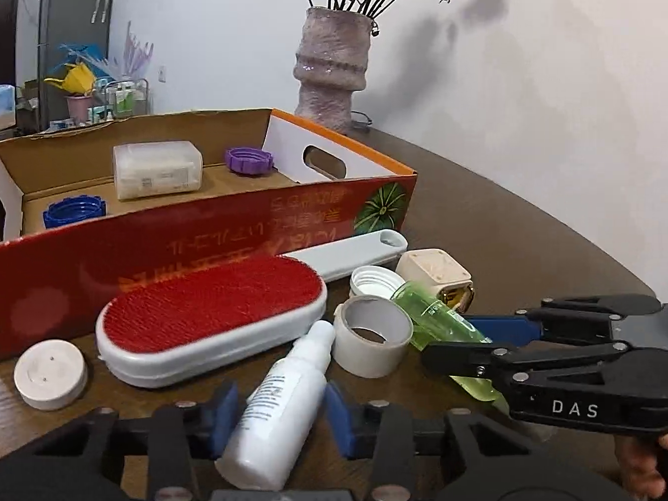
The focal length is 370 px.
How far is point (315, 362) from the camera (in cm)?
16.7
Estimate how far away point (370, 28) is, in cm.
51.1
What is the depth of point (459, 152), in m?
0.642
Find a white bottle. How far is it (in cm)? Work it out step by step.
Location: (281, 412)
Endpoints: (254, 390), (314, 421)
Size in pixels = sqrt((314 - 254)**2 + (421 - 390)**2) = 68 px
Actual size ~ 2.7 cm
Depth = focal length * actual size / size in pixels = 370 * 2.7 / 68 = 14.7 cm
